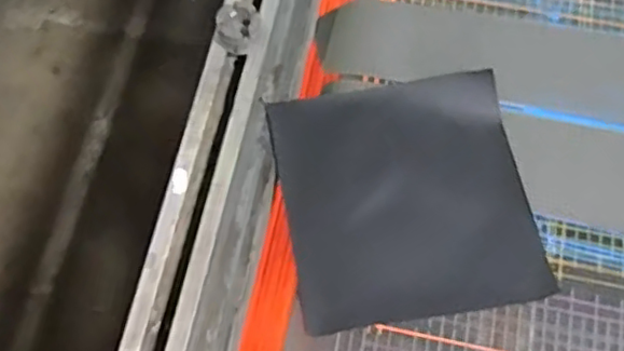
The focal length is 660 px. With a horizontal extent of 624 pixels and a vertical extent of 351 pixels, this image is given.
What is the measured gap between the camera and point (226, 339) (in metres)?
0.514

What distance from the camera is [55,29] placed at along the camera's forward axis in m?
1.404

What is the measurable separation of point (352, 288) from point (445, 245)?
8.1cm

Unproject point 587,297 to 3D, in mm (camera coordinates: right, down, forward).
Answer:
(216, 95, 521)

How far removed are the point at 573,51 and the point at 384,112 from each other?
189 millimetres

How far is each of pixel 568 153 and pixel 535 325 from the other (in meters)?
0.150

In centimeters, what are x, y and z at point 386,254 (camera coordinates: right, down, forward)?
(5.9, 6.2, 52.7)

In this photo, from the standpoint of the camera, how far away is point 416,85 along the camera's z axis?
0.565 metres

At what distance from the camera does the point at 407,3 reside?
613mm

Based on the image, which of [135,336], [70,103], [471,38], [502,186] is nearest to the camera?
[135,336]

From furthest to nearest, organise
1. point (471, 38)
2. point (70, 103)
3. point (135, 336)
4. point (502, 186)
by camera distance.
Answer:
point (70, 103) > point (471, 38) > point (502, 186) > point (135, 336)

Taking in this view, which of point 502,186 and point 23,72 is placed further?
point 23,72

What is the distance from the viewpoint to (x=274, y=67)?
588mm

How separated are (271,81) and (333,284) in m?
0.187

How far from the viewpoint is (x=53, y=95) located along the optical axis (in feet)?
4.417

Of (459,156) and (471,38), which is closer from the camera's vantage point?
(459,156)

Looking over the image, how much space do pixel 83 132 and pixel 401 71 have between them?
890mm

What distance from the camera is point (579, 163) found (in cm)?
56.4

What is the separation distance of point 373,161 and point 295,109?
82 mm

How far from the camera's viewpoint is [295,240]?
0.531m

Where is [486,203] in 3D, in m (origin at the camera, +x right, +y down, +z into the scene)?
(0.140, 0.022, 0.534)

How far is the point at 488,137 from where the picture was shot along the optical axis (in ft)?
1.786

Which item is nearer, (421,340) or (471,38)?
(421,340)
